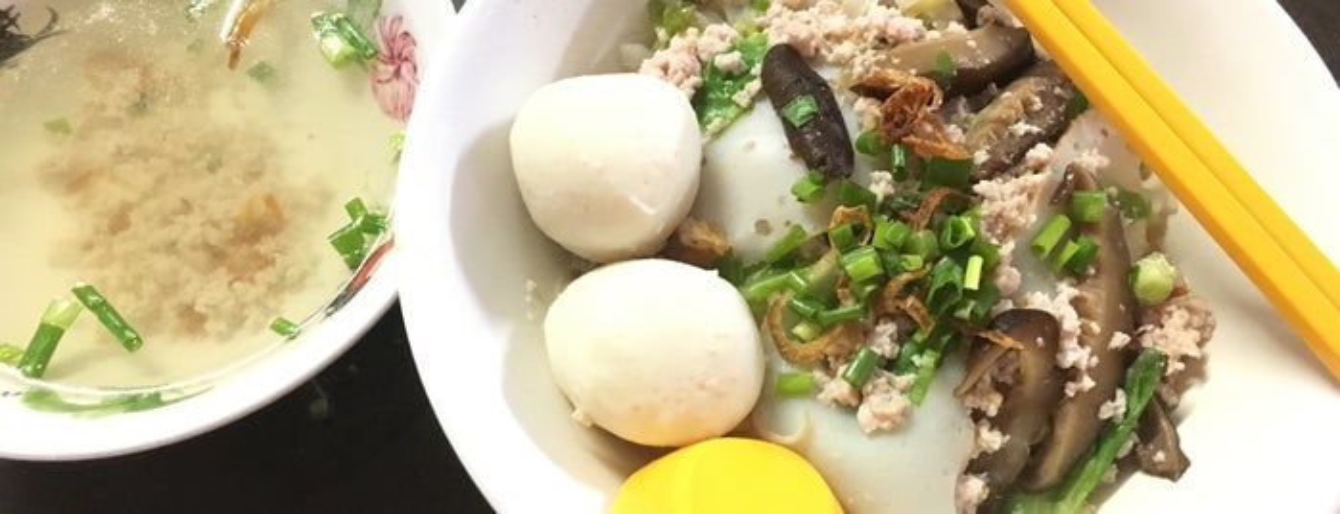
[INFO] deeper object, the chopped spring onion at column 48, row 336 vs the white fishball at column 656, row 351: chopped spring onion
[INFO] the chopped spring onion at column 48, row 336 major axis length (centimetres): 1.4
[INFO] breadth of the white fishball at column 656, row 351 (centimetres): 3.1
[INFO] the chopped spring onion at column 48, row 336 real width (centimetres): 0.4
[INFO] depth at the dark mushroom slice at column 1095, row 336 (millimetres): 257
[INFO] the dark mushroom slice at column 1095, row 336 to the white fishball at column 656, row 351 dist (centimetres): 6.4
